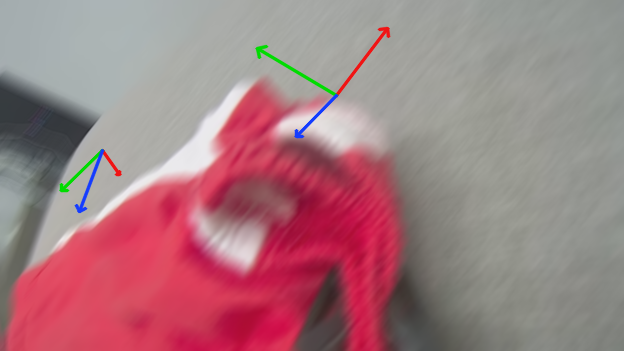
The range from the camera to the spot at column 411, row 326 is 0.071 m.
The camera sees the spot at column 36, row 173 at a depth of 1.522 m.
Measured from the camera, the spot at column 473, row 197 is 0.097 m away.
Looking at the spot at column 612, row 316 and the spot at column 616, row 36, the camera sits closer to the spot at column 612, row 316.
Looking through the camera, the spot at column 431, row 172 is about 0.109 m away.
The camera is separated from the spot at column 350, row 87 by 0.155 m.
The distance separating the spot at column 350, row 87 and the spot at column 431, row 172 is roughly 0.060 m.
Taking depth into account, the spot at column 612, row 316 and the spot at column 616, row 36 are 0.068 m apart.
